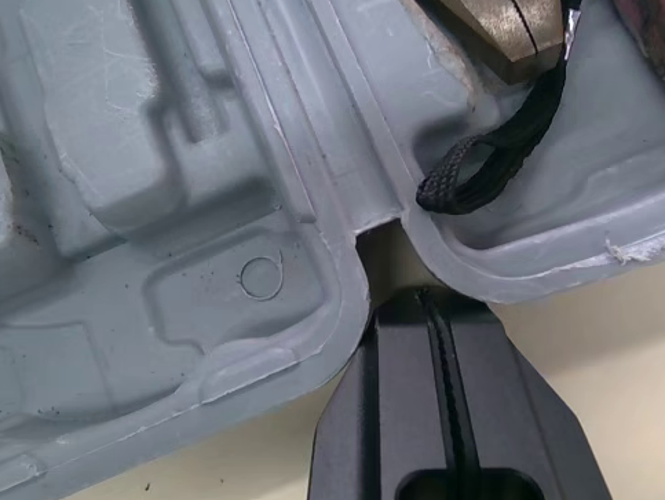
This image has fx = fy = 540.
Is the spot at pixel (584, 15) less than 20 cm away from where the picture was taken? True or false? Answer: true
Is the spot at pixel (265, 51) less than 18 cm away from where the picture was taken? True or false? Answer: true
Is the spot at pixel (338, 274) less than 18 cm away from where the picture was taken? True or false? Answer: true
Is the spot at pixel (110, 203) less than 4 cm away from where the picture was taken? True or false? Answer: false
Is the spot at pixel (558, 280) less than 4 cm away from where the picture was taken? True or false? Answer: false
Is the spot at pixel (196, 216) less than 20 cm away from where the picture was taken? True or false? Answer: true
